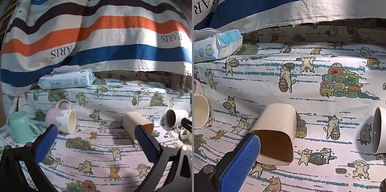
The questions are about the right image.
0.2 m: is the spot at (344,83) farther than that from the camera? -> Yes
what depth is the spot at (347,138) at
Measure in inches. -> ~11.5 in
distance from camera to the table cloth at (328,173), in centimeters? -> ~22.1 cm
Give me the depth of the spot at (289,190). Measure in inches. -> ~7.8 in
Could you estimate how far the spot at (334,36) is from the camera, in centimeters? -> ~39.8 cm
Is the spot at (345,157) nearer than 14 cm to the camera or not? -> No
